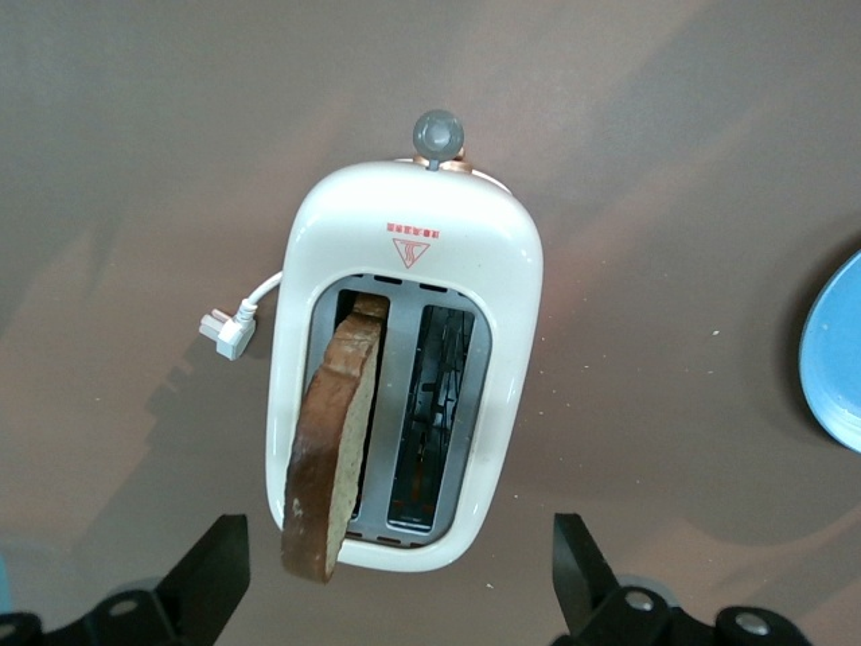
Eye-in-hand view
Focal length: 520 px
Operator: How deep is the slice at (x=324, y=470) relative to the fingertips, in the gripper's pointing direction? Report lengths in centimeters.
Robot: 3.3 centimeters
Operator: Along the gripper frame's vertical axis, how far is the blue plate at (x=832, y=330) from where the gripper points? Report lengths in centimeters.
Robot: 4.0 centimeters up
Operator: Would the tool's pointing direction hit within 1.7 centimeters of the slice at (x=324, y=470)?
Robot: Nope
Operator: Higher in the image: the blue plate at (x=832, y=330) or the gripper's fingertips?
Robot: The blue plate at (x=832, y=330)
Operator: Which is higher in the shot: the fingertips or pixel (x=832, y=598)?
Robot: The fingertips
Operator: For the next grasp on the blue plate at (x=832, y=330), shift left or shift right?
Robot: Right
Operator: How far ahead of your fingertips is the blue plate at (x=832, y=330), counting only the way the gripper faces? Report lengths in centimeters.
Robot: 24.1 centimeters
